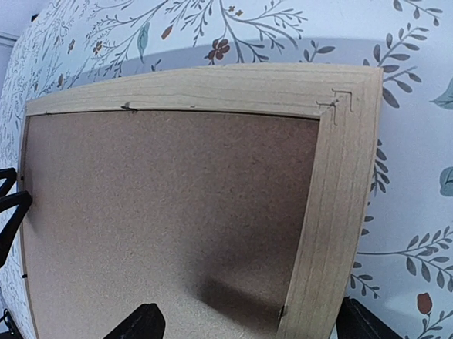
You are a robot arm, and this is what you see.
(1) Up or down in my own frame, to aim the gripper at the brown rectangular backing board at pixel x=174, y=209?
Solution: Up
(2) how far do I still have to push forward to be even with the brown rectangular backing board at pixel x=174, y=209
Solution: 4.1 cm
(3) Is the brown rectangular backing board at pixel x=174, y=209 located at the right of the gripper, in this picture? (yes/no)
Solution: No
